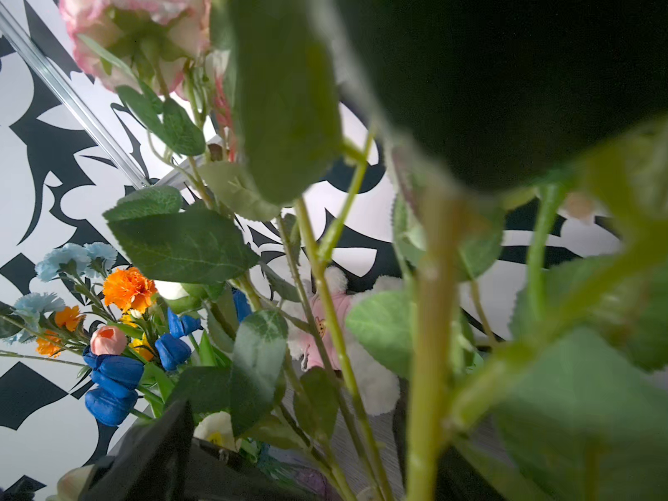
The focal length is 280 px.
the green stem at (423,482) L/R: right
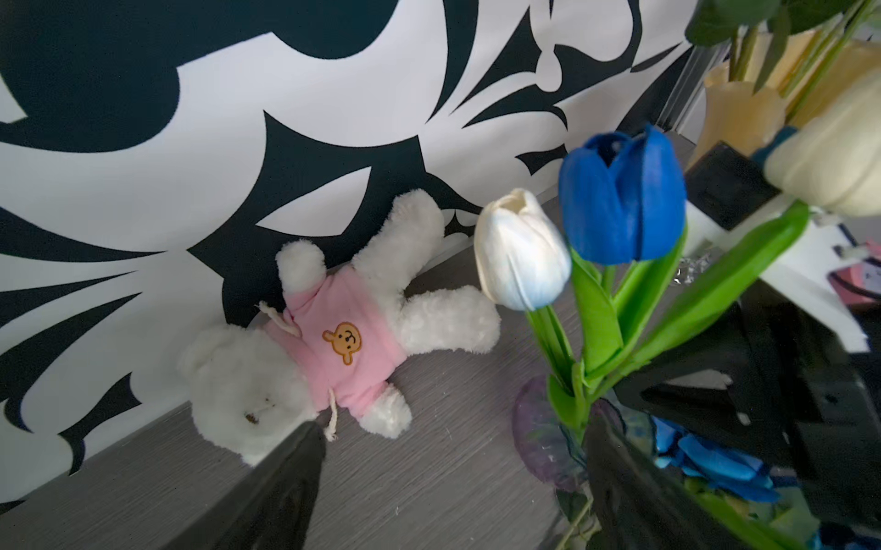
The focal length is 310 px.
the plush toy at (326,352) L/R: left
